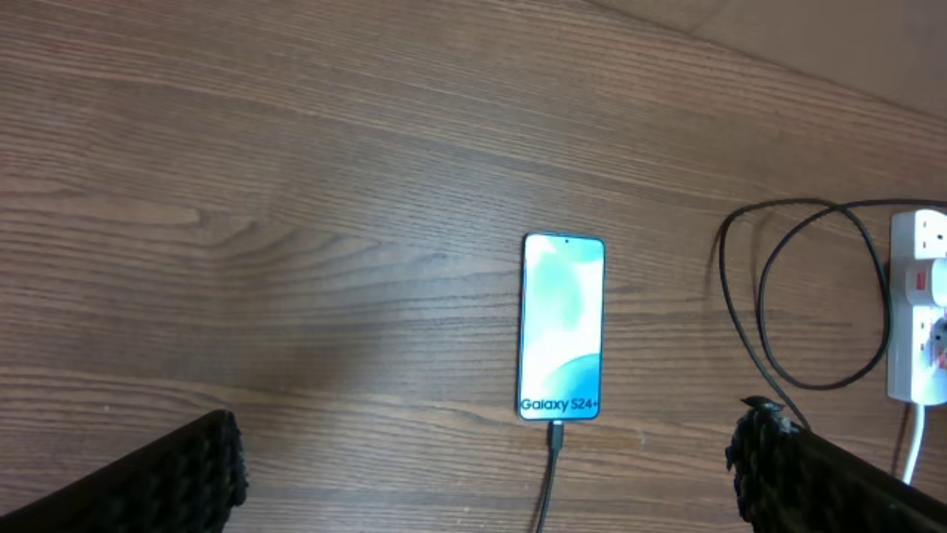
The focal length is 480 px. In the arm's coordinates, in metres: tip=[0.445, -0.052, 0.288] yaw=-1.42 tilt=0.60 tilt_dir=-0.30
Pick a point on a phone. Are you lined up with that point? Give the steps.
Phone: pixel (564, 258)
Where the gripper would land if lowered straight down: (365, 337)
Offset right in the picture ≈ 0.166 m
Offset up in the picture ≈ 0.066 m
Picture right, in the arm's axes = (cos(yaw), sin(yaw)) = (cos(-1.42), sin(-1.42)) = (0.150, -0.989)
Picture up, in the arm's axes = (-sin(yaw), cos(yaw)) = (0.989, 0.150)
Move = offset right * picture right + offset up * picture up = 0.166 * (0.150, -0.989) + 0.066 * (0.989, 0.150) = (0.090, -0.154) m
Target = tip + move = (0.445, -0.052) + (0.090, -0.154) = (0.535, -0.206) m
Distance to move = sqrt(0.090^2 + (-0.154)^2) = 0.178 m
Lined up (within 0.02 m)? 0.178 >= 0.02, so no
